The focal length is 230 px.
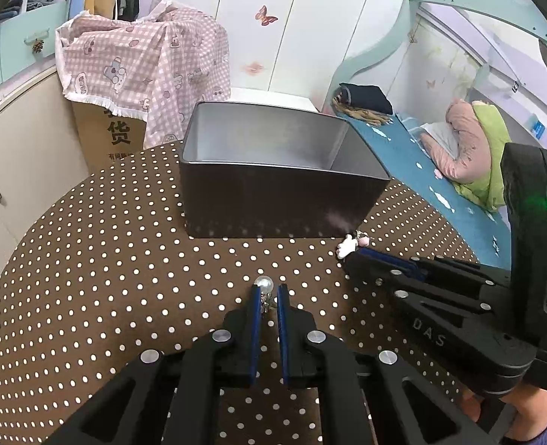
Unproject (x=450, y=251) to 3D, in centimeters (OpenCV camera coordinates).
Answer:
(21.9, 3.2, 22.4)

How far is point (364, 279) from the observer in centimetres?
15.8

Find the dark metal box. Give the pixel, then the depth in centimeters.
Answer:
[281,203], 15.3 centimeters

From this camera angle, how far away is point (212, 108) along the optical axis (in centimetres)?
17.9

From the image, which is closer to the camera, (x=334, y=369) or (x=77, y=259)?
(x=334, y=369)

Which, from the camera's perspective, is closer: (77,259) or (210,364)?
(210,364)

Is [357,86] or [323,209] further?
[357,86]

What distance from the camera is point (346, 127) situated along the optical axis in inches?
8.23

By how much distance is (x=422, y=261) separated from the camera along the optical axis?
0.153m

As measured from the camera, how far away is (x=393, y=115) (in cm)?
143.7

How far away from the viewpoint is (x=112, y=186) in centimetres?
18.3

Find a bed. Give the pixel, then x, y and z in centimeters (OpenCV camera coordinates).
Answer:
(439, 184), at (85.6, -20.6, 97.1)

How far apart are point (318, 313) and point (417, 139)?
1.572 m

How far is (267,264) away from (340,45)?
59.06 inches

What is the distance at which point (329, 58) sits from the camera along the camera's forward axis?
1.154 metres

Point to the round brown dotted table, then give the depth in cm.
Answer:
(100, 267), 13.4 cm

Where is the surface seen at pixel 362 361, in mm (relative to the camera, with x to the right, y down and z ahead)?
(33, 50, 69)

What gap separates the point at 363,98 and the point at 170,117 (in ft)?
3.451

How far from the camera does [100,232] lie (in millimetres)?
152

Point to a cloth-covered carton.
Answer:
[119, 131]

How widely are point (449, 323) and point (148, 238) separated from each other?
19.8cm
